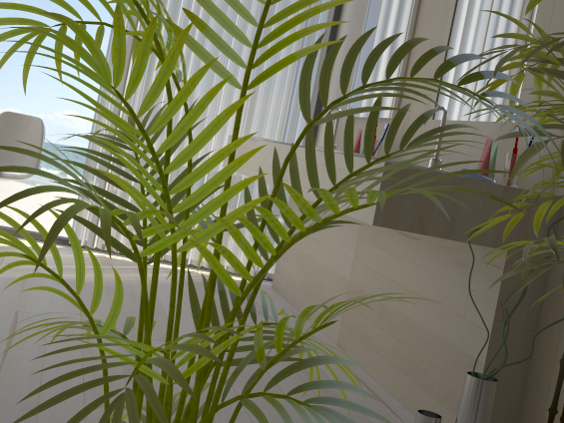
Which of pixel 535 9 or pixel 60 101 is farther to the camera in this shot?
pixel 60 101

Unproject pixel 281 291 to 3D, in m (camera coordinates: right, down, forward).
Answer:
(-0.01, 0.42, 4.70)

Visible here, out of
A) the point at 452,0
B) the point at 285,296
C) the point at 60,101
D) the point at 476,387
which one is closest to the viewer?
the point at 476,387

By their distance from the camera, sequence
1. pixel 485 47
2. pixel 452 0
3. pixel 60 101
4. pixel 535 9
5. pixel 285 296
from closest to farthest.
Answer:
pixel 535 9
pixel 485 47
pixel 452 0
pixel 285 296
pixel 60 101

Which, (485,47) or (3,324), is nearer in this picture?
(3,324)

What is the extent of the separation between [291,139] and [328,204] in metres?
3.92

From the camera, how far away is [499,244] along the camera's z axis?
2.53m

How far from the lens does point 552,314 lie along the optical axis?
2.53 metres

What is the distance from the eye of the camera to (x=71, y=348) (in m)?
1.00

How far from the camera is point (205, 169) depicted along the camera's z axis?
107 cm

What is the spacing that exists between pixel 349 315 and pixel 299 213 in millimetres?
1055

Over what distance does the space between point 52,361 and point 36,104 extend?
495 inches

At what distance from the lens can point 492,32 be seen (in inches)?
124

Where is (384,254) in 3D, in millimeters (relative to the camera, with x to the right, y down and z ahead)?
(383, 160, 3401)

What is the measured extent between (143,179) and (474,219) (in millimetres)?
1550

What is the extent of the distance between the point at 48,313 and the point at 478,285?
1520 millimetres

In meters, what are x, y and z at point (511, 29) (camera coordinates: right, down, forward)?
(0.77, -0.62, 3.02)

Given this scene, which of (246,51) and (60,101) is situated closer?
(246,51)

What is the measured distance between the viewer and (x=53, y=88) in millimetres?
14544

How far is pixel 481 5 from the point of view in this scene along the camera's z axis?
3274 mm

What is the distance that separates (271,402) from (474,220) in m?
1.50

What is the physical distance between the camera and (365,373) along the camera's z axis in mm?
3372

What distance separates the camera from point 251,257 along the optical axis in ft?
3.64
